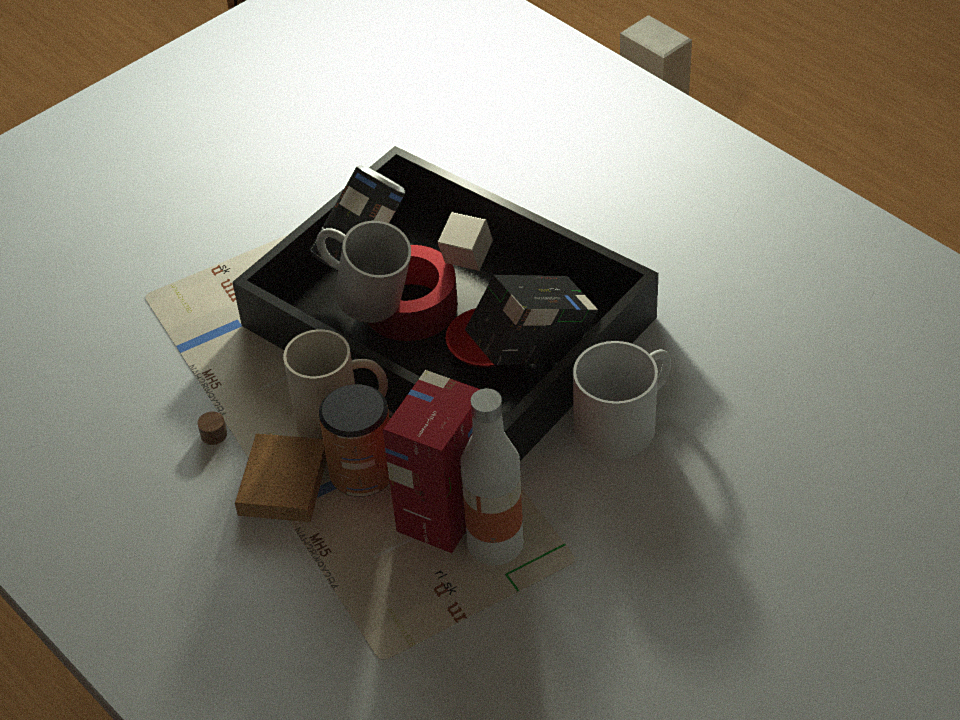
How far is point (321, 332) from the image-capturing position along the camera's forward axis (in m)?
1.882

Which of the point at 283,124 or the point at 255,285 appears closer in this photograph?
the point at 255,285

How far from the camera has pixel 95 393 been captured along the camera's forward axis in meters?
1.988

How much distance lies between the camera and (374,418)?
1796 mm

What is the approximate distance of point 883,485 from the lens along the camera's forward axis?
1.844 metres

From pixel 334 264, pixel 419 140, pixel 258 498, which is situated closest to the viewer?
pixel 258 498

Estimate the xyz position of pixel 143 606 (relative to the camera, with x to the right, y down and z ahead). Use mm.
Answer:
(-353, 259, 1780)

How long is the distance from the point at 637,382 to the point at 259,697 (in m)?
0.549

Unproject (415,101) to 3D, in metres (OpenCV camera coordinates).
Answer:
(-0.089, -0.355, 2.329)

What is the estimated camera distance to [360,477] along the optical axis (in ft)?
6.022

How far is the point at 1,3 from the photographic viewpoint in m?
3.959

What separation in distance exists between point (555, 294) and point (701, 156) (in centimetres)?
41.9

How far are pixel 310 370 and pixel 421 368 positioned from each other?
13.9cm

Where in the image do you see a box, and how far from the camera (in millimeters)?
[282, 478], 1857 millimeters

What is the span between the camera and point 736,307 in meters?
2.036

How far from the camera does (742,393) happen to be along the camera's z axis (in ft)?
6.375

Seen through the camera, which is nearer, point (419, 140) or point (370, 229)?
point (370, 229)

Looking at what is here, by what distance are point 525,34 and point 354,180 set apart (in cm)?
53.8
